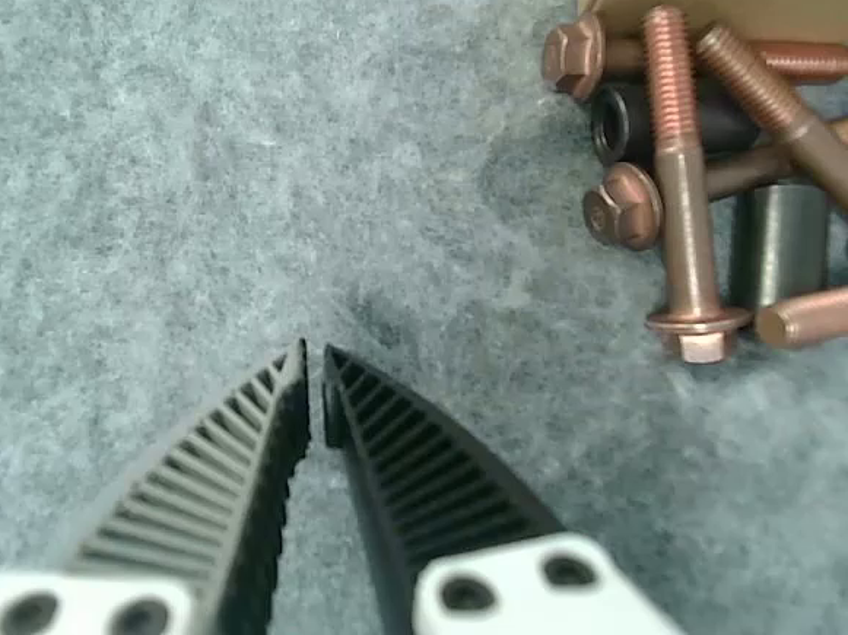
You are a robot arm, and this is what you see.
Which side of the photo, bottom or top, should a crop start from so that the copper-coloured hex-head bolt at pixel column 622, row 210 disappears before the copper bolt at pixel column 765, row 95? bottom
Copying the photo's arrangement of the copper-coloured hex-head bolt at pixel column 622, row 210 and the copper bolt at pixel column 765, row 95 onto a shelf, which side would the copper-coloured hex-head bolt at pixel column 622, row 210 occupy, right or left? left
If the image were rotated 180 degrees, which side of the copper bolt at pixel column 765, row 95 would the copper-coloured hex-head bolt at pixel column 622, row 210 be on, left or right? right
